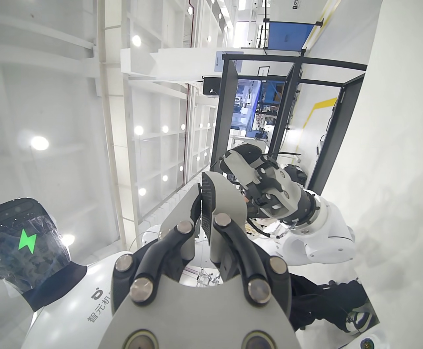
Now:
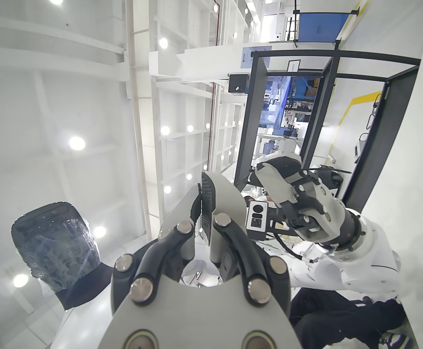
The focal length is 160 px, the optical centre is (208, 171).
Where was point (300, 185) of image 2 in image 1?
[262, 169]
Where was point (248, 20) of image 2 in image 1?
[222, 25]
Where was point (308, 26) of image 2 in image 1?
[277, 35]
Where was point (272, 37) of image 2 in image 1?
[244, 43]
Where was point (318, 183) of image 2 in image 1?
[278, 167]
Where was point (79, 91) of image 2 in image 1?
[42, 86]
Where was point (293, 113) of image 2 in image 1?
[264, 117]
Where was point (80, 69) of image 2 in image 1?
[44, 63]
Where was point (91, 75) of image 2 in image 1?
[56, 70]
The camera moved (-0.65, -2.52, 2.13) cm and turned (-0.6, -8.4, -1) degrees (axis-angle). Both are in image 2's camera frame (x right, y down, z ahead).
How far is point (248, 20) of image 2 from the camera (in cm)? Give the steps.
Same point in image 1: (222, 25)
Lens distortion: too large to triangulate
Depth by eye ≈ 431.0 cm
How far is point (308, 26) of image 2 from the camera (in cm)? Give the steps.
Same point in image 1: (277, 35)
Lens distortion: too large to triangulate
Depth by eye ≈ 254.3 cm
